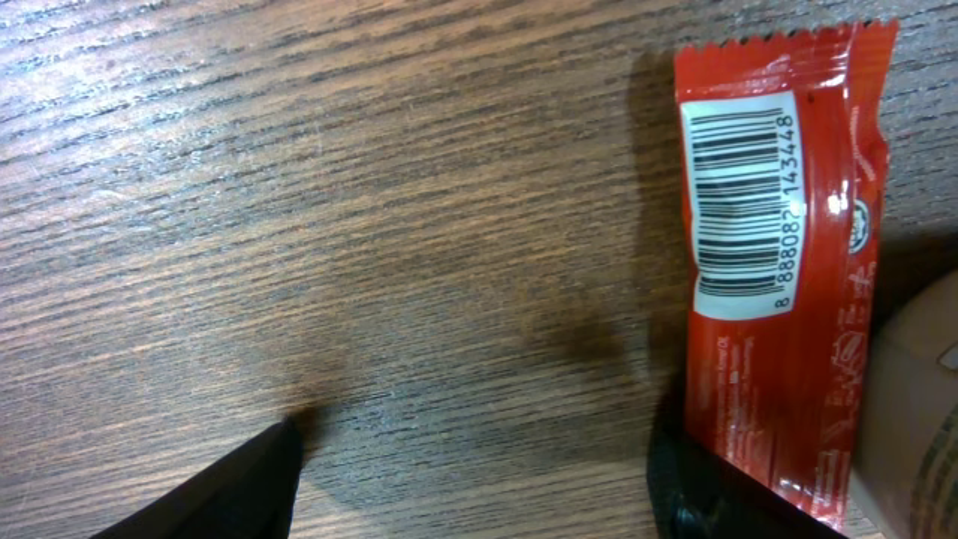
(1) If the barcode were pushed to the left in the image, would it end up nearer the photo's centre?
Solution: yes
(2) Which edge of the photo, left or right, is the barcode farther from?
Solution: left
